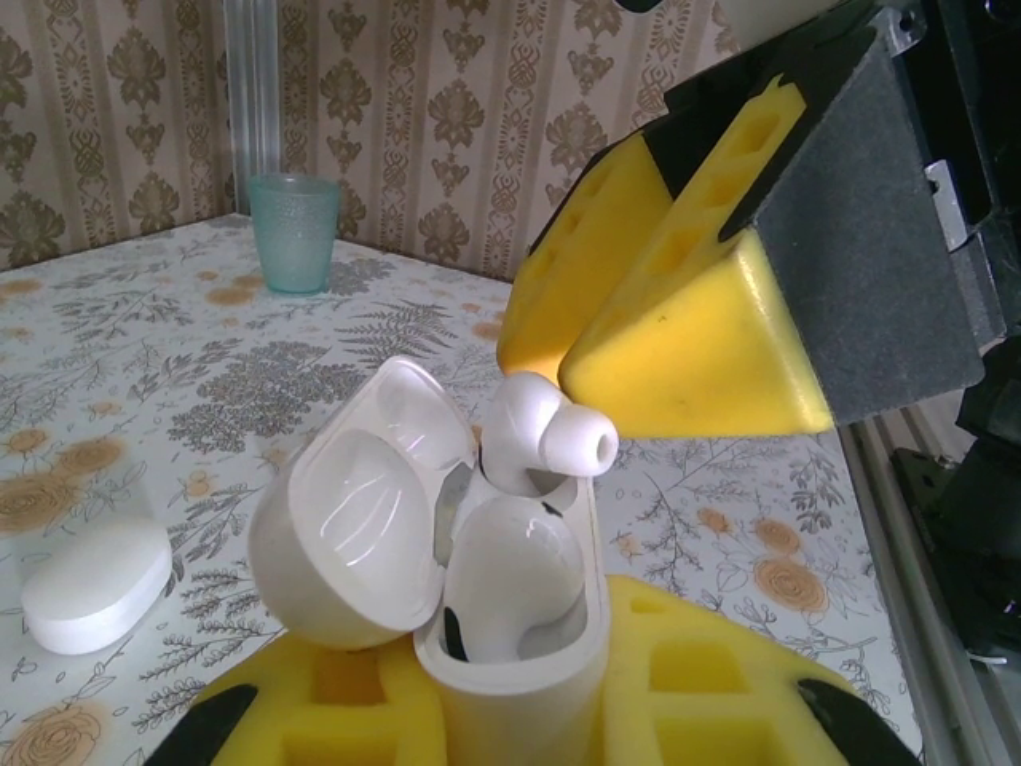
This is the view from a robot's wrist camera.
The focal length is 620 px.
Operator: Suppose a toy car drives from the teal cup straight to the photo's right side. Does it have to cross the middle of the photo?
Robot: yes
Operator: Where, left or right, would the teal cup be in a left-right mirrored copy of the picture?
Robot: right
